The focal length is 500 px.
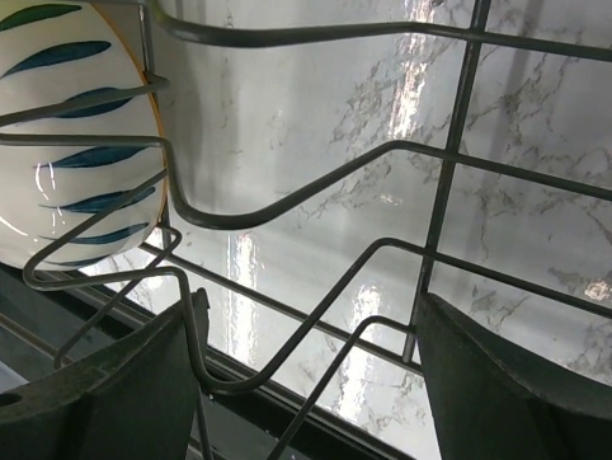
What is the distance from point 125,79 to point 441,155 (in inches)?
4.21

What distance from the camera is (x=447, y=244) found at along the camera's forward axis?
0.537 ft

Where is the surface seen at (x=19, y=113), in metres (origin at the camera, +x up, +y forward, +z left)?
(0.034, 0.147, 0.084)

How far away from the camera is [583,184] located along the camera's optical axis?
0.438 ft

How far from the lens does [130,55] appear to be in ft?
0.56

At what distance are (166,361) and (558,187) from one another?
0.11 metres

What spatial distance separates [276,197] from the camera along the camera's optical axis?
0.639 feet

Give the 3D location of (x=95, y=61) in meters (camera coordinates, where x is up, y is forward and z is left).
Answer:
(0.054, 0.159, 0.067)

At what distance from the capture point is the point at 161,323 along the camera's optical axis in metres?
0.12

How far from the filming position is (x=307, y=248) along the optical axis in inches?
7.76

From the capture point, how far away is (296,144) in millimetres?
180

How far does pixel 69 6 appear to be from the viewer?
16.0cm

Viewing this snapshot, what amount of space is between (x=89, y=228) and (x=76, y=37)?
6.1 cm

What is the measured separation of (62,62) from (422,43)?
10.8 cm

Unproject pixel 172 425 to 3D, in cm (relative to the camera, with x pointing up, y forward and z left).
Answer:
(-4.4, 11.1, 3.0)

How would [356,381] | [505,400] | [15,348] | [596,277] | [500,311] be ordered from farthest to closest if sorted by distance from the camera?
[15,348] > [356,381] > [500,311] > [596,277] > [505,400]

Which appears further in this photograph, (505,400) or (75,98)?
(75,98)

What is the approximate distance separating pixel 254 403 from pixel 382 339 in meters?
0.11

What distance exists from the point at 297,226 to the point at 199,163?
0.167ft

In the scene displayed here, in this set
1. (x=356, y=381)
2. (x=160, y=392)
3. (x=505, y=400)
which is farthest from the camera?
(x=356, y=381)

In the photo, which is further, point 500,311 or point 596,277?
point 500,311

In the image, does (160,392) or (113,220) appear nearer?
(160,392)

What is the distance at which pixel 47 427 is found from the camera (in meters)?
0.06
